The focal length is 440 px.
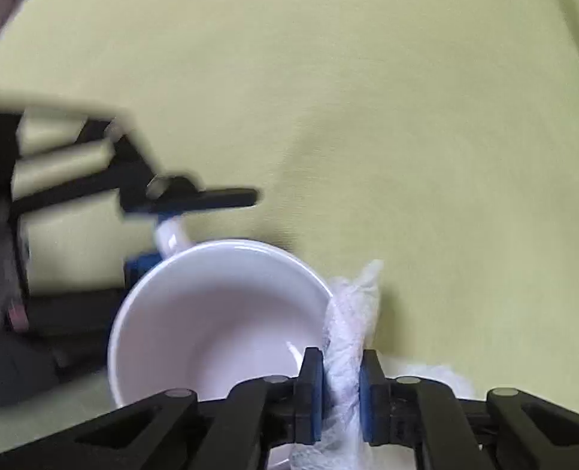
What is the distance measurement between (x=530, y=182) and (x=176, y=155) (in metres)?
0.222

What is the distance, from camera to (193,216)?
0.236 meters

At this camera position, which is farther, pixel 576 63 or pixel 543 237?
pixel 576 63

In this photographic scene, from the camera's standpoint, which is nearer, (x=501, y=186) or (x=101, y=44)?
(x=501, y=186)

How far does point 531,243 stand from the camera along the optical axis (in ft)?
0.779

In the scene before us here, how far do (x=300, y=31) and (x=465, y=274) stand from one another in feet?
0.685

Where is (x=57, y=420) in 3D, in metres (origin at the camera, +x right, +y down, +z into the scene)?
(-0.123, 0.093, 0.194)

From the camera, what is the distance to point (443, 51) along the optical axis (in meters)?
0.306

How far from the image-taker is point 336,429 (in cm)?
10.1

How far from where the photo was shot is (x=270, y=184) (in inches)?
9.71

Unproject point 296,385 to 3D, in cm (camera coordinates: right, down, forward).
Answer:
(0.1, 3.4, 9.7)

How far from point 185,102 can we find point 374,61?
13.3 cm

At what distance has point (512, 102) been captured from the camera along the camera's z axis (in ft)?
0.945

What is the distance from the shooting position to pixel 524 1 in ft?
1.169

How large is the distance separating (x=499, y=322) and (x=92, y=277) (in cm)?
21.8

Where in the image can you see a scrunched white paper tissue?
(347, 341)

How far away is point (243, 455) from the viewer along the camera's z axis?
64 mm

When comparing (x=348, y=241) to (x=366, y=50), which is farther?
(x=366, y=50)
